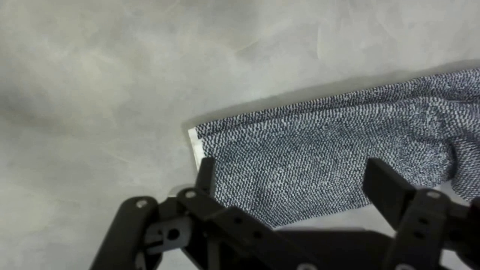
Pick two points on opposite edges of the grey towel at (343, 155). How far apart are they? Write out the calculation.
Actual span ~ 12.6 cm
Edge pixels: (334, 96), (351, 208)
Span in pixels = sqrt((351 - 334)**2 + (208 - 96)**2) = 113 px
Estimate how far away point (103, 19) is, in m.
0.222
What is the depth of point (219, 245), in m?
0.095
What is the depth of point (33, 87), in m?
0.230
